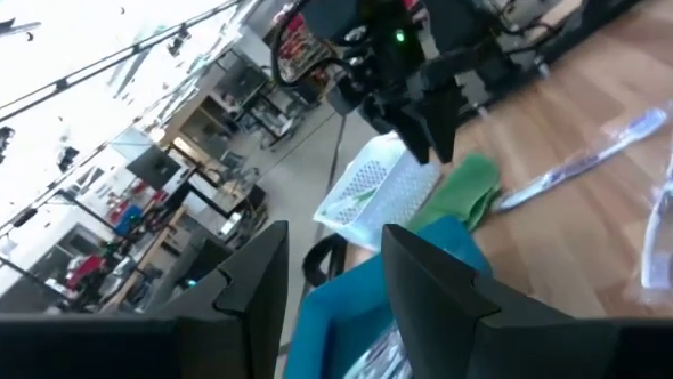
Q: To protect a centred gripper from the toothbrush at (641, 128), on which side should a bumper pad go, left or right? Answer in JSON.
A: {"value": "right"}
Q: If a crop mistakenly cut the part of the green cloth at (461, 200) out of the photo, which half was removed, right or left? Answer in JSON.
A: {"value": "right"}
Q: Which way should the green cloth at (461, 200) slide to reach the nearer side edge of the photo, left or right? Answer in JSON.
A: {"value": "right"}
